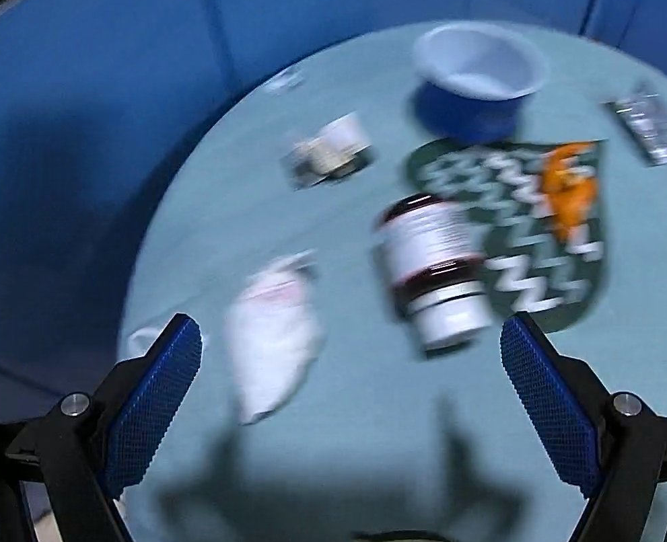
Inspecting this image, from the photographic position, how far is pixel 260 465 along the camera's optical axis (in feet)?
0.594

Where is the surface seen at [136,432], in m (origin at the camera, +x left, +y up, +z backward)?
(0.042, -0.036, -0.077)

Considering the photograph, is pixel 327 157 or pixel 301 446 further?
pixel 327 157

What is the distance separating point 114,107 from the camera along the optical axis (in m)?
0.248

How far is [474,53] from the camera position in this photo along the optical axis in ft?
0.816

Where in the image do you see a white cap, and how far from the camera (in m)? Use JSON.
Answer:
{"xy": [453, 317], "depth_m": 0.174}

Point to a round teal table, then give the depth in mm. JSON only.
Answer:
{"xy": [654, 359], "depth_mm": 181}

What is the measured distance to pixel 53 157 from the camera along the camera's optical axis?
23.5 cm

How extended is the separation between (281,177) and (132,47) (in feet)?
0.457

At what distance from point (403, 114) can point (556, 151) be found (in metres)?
0.114

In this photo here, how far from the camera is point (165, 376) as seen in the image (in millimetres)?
92

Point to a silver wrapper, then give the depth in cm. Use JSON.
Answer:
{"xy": [647, 120], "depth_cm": 25.2}

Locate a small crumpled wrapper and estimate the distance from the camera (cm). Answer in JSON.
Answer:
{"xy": [328, 154], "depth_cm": 24.0}

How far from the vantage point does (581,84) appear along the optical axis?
0.284 meters

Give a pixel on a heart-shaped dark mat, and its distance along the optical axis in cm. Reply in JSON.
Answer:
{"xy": [519, 218], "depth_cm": 23.0}

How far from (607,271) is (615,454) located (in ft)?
0.620

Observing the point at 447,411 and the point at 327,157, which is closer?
the point at 447,411

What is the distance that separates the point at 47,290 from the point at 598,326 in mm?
410

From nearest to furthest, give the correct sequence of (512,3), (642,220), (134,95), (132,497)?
(132,497) < (642,220) < (134,95) < (512,3)

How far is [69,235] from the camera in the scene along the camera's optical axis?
0.288 metres

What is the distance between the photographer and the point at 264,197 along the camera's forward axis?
25.1 cm

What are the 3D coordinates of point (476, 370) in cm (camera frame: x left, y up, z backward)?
(-7.0, -5.1, -19.4)

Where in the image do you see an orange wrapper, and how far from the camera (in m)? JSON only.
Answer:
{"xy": [570, 191], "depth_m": 0.228}
